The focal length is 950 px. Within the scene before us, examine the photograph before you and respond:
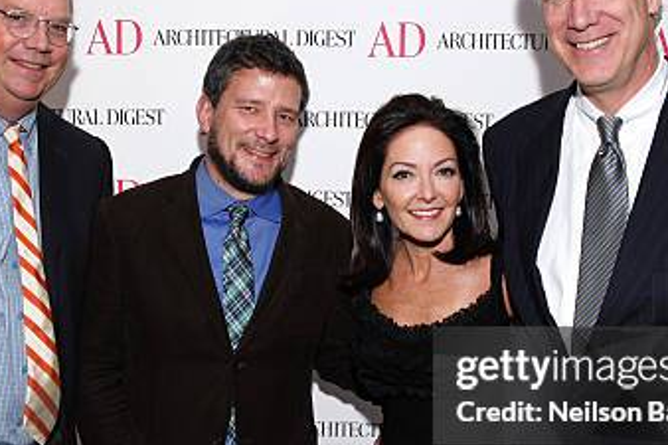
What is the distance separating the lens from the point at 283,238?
2485 mm

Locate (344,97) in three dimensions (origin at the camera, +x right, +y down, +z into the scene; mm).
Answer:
(41, -469, 3618)

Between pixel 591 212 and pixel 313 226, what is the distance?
82 cm

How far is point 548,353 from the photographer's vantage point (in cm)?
210

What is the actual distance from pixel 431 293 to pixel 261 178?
1.76 ft

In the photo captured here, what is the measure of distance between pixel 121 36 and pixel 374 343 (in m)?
1.78

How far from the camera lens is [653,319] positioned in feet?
6.37

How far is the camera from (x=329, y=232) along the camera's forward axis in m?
2.62

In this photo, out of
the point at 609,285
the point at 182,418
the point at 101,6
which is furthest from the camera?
the point at 101,6

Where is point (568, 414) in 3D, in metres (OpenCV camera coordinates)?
(0.51, 0.41, 2.05)

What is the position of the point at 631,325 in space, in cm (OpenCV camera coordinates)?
(61, 21, 195)

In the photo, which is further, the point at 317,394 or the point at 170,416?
the point at 317,394

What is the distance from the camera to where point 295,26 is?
359 centimetres

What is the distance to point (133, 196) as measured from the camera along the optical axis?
2492mm

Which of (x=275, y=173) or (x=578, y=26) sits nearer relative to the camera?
(x=578, y=26)

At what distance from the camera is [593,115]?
2141 millimetres

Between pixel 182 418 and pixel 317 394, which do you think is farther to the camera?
pixel 317 394

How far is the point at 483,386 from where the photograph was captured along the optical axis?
2.28 m

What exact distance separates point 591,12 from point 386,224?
2.76 feet

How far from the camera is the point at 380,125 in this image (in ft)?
8.27

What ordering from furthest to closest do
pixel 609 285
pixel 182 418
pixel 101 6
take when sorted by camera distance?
pixel 101 6, pixel 182 418, pixel 609 285

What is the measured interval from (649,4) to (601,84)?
0.22 meters

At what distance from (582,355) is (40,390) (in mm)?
1319
